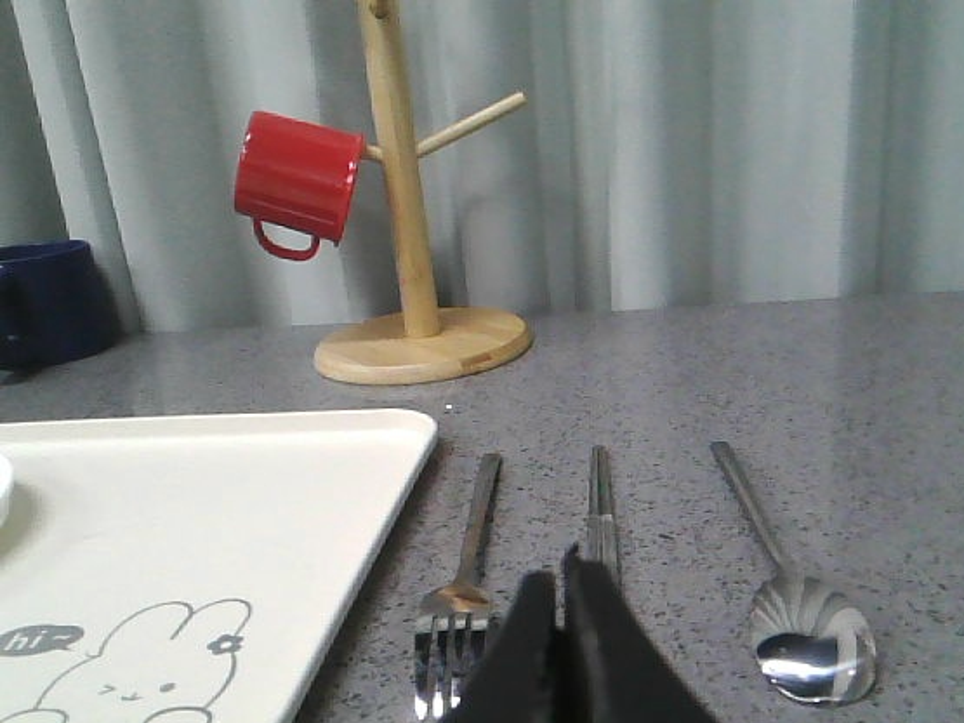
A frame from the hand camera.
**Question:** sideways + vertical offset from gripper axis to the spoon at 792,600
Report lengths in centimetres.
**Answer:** Right 7.5 centimetres, down 9.0 centimetres.

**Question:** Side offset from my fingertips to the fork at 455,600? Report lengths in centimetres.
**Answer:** Left 3.5 centimetres.

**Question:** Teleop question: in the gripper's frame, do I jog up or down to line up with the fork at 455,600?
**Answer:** Down.

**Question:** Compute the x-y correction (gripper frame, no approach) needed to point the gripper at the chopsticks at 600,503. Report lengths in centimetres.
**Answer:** Right 1.7 centimetres, down 10.1 centimetres.

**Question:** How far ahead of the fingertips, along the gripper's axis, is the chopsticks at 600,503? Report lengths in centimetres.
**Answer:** 23.0 centimetres.

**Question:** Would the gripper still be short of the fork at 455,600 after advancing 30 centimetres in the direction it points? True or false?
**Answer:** False.

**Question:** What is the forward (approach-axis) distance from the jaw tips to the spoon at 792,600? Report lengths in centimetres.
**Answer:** 14.2 centimetres.

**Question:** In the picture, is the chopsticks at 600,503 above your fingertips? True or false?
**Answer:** True.

